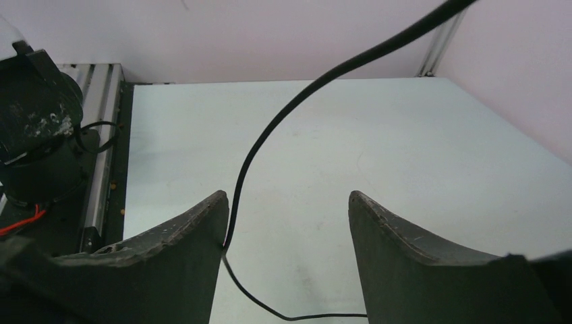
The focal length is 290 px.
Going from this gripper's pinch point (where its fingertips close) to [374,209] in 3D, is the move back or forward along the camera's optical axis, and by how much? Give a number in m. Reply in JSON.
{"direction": "back", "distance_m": 0.039}

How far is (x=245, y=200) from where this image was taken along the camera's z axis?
349 millimetres

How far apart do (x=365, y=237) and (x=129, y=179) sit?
0.32m

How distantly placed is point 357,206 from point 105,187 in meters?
0.33

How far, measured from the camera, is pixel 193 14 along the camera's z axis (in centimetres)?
52.1

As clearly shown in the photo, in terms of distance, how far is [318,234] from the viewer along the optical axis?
1.075 feet

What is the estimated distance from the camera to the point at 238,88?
53.7 cm

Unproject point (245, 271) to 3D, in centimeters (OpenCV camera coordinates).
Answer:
(-4.2, 10.7, 28.4)

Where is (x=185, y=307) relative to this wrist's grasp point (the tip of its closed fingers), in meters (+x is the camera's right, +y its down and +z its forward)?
(-0.030, 0.025, -0.063)

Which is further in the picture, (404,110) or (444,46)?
(444,46)

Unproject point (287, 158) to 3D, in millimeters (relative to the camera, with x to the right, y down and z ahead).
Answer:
(-2, -6, 414)

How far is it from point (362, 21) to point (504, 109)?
35.3cm

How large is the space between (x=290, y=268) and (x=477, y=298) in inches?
10.24

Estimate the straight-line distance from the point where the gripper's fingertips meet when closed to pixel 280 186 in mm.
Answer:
224

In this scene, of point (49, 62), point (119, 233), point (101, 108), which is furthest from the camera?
point (101, 108)

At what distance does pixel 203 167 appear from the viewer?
0.38m

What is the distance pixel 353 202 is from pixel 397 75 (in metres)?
0.73

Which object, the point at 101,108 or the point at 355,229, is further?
the point at 101,108

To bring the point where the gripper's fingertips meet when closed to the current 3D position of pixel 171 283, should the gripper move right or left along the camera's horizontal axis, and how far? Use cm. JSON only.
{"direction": "left", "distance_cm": 3.0}

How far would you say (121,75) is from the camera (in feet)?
1.76

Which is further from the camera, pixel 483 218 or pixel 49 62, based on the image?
pixel 483 218

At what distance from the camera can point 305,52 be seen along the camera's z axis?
2.098 feet

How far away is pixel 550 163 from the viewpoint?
0.50 meters

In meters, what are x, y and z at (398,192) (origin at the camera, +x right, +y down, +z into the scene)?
(0.150, 0.041, 0.397)

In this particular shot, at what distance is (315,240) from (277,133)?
19.2 cm

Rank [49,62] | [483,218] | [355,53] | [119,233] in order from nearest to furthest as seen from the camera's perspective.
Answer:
[49,62] → [119,233] → [483,218] → [355,53]

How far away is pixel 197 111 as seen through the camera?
1.532 ft
